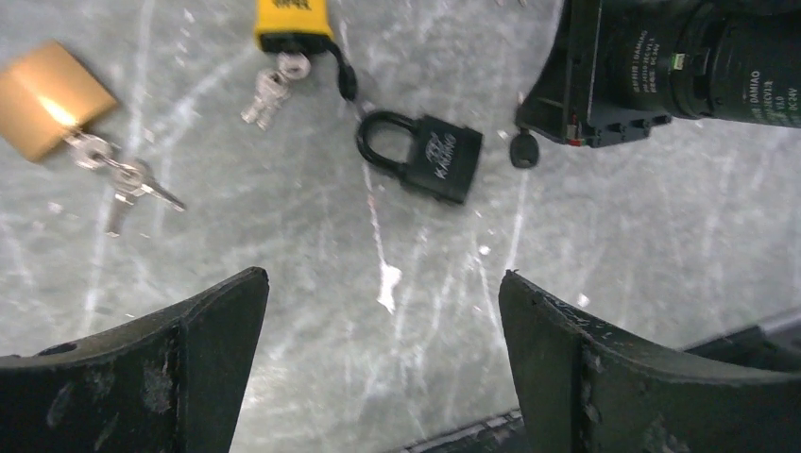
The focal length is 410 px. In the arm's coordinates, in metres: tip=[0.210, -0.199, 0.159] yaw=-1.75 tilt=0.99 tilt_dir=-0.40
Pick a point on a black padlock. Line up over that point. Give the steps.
Black padlock: pixel (437, 169)
Spot straight below the gripper: (325, 266)
Offset right in the image ~ 0.072 m
Offset up in the image ~ 0.069 m
Image right, in the arm's axes = (cos(yaw), sin(yaw)) = (cos(-1.75), sin(-1.75)) = (-0.178, -0.984)
Image up, in the arm's axes = (-sin(yaw), cos(yaw)) = (0.984, -0.178)
Move = offset right * image right + offset up * image up = 0.072 * (-0.178, -0.984) + 0.069 * (0.984, -0.178) = (0.055, -0.083) m
Goal = tip + move = (0.210, -0.199) + (0.055, -0.083) = (0.265, -0.282) m
Distance to move = sqrt(0.055**2 + (-0.083)**2) = 0.100 m
Lined up to begin with (within 0.02 m)? 0.100 >= 0.02, so no
